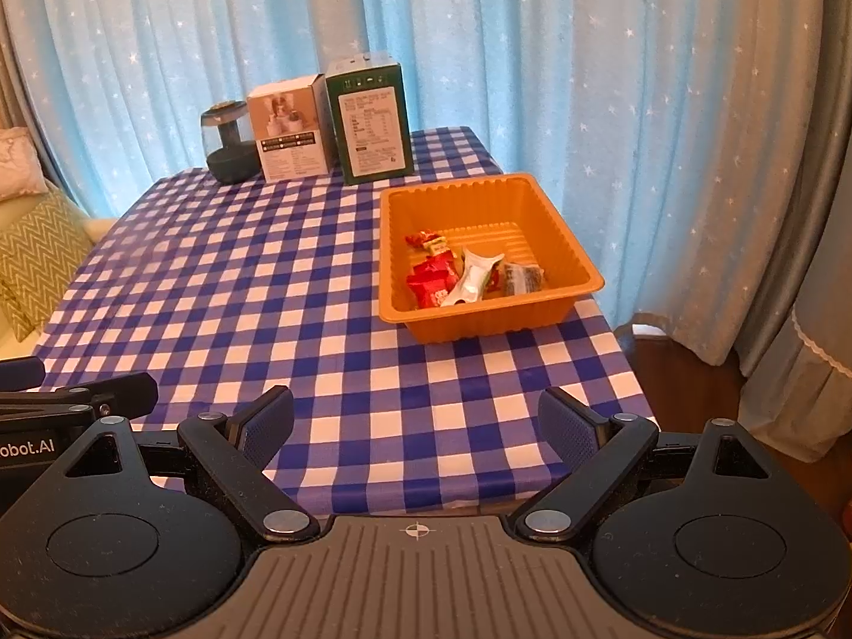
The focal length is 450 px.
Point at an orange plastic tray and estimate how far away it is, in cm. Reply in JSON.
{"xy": [488, 216], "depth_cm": 62.4}
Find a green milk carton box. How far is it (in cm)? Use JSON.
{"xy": [366, 86], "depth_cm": 68.7}
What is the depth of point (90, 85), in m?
1.09
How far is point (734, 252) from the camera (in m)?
1.05
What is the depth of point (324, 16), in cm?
83.8
